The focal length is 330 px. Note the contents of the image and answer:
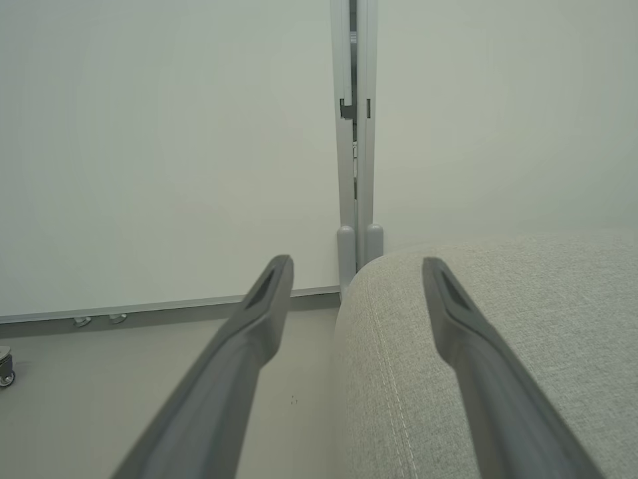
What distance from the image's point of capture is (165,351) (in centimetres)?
75.2

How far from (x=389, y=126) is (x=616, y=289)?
47.8 cm

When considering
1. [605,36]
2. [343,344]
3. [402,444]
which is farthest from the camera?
[605,36]

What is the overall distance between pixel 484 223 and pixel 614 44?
428 millimetres

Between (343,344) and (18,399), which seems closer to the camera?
(343,344)

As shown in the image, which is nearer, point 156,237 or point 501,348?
point 501,348

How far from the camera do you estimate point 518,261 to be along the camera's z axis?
32.0 centimetres

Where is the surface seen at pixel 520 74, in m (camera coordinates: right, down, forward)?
(0.391, -0.321, 0.594)

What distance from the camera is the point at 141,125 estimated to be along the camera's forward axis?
626 millimetres

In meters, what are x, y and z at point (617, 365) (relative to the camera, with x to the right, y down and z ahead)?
(0.196, 0.083, 0.194)

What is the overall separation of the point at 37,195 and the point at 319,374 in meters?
0.664

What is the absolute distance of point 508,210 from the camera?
0.716 meters

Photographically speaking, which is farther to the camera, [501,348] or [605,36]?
[605,36]

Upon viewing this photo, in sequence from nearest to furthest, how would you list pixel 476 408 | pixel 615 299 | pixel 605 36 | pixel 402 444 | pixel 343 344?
1. pixel 476 408
2. pixel 402 444
3. pixel 615 299
4. pixel 343 344
5. pixel 605 36

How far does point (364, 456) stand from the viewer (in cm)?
22.4

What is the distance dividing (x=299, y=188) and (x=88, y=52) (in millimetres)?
431

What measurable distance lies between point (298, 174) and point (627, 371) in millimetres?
586

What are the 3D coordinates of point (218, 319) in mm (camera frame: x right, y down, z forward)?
(-249, 199, 833)

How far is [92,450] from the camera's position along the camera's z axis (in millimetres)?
559

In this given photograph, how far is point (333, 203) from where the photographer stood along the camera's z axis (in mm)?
704

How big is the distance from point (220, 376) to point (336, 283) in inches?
28.69

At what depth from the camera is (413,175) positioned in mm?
678

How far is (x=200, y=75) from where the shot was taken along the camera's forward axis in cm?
59.4
